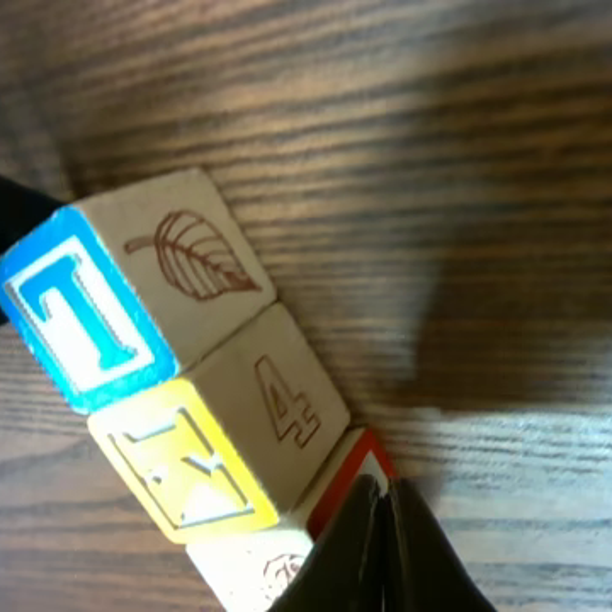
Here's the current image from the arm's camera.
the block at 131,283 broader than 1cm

yes

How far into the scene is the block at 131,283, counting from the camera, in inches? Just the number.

3.3

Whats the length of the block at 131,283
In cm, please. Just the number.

4.2

